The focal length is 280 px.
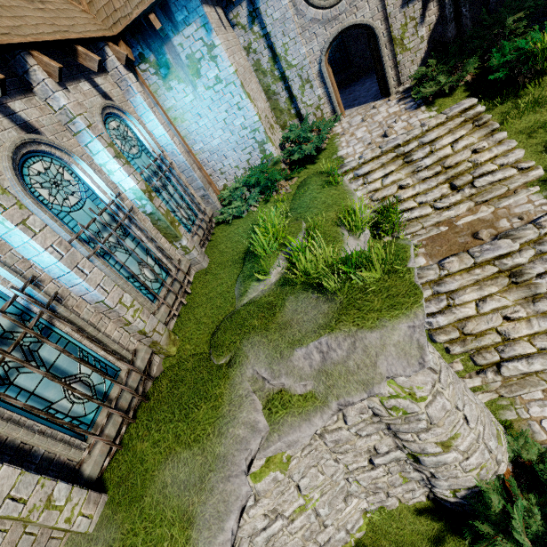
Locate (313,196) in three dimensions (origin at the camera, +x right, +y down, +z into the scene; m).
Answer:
(1.21, -2.34, 8.65)

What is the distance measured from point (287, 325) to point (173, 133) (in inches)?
306

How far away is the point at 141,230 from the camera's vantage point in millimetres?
7187

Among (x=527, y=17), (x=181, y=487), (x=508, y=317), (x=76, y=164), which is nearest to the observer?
(x=181, y=487)

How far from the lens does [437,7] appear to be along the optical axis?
32.1 ft

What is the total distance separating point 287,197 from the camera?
9.68m

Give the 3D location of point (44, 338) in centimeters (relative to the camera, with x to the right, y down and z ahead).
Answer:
(-344, 98, 423)

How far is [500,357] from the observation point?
21.3 ft

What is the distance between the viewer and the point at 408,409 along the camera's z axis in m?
4.21

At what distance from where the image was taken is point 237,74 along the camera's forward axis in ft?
29.3

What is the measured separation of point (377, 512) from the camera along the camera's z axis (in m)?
5.49

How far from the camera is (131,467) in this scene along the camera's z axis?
4405mm

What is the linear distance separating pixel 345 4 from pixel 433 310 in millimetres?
10524

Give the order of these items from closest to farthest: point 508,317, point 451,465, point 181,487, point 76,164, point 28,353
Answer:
1. point 181,487
2. point 28,353
3. point 451,465
4. point 76,164
5. point 508,317

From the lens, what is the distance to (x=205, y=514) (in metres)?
3.52

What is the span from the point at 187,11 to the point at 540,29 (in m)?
10.3

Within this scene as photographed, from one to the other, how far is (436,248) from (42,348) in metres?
9.01

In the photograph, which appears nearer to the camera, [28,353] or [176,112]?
[28,353]

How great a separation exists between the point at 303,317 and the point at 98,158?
5.90 meters

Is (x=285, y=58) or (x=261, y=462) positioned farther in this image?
(x=285, y=58)

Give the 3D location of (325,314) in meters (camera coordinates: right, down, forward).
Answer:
(0.88, 0.70, 4.86)

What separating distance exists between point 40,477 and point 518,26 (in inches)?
577
